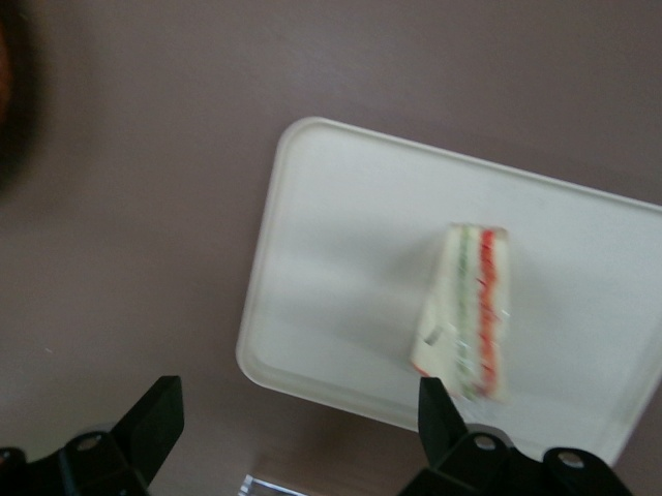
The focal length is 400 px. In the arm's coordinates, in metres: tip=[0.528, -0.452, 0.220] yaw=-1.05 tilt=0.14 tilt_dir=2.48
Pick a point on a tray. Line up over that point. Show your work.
Tray: pixel (342, 269)
Where the gripper would land: (348, 259)
Gap right in the image ≈ -0.005 m
Gap up in the image ≈ -0.010 m
Image right, in the arm's axes = (cos(yaw), sin(yaw)) = (cos(-1.05), sin(-1.05)) = (0.498, -0.867)
Image up, in the arm's axes = (-sin(yaw), cos(yaw)) = (0.867, 0.498)
Move = gap right × image right + gap up × image up = -0.005 × (0.498, -0.867) + (-0.010) × (0.867, 0.498) = (-0.011, -0.001) m
New position = tip + move = (0.528, -0.452) + (-0.011, -0.001) = (0.517, -0.453) m
Distance to move = √((-0.011)² + (-0.001)²) = 0.011 m
Lined up before moving (within 0.02 m)? 0.011 < 0.02, so yes
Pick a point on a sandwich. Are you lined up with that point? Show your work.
Sandwich: pixel (470, 312)
Where the gripper would land: (348, 259)
Gap right in the image ≈ 0.105 m
Gap up in the image ≈ -0.036 m
Image right, in the arm's axes = (cos(yaw), sin(yaw)) = (cos(-1.05), sin(-1.05)) = (0.498, -0.867)
Image up, in the arm's axes = (-sin(yaw), cos(yaw)) = (0.867, 0.498)
Move = gap right × image right + gap up × image up = 0.105 × (0.498, -0.867) + (-0.036) × (0.867, 0.498) = (0.021, -0.109) m
New position = tip + move = (0.528, -0.452) + (0.021, -0.109) = (0.549, -0.561) m
Distance to move = √(0.021² + (-0.109)²) = 0.111 m
Lined up (within 0.02 m)? 0.111 ≥ 0.02, so no
